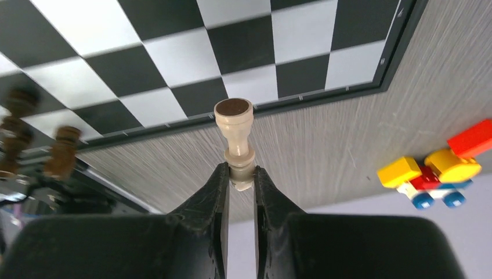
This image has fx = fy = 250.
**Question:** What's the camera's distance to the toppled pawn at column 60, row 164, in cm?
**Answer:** 17.4

